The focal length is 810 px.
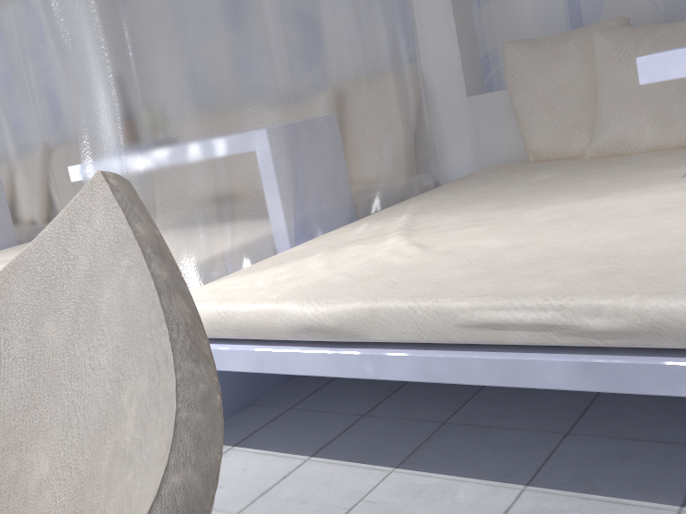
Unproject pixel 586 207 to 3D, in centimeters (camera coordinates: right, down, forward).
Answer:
(61, -13, 208)

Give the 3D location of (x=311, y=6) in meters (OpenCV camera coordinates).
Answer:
(-0.11, -0.85, 2.73)

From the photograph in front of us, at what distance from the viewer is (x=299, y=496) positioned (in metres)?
1.70

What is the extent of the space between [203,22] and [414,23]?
4.09 feet

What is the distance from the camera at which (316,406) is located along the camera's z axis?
220cm

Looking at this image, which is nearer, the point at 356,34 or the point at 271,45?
the point at 271,45

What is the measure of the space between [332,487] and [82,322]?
0.91 metres

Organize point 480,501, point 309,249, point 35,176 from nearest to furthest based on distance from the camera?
point 480,501 < point 309,249 < point 35,176

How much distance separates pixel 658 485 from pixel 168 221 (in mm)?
1344

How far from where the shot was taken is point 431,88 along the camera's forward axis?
141 inches

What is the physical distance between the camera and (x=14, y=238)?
13.8 feet

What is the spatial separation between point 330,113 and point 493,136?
0.97 metres

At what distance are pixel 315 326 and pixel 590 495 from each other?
1.96 ft

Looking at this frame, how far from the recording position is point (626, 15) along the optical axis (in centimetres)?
326

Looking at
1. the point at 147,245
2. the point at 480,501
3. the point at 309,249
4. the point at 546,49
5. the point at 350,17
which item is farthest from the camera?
the point at 546,49

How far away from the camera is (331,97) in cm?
280

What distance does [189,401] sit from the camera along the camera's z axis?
2.33 feet

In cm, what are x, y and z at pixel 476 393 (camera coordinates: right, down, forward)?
(34, 35, 208)

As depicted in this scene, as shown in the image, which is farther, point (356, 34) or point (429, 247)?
point (356, 34)

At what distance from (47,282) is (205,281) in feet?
3.85

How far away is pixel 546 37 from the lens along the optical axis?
326cm

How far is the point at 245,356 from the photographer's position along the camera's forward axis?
1.77m

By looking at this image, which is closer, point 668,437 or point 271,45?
point 668,437
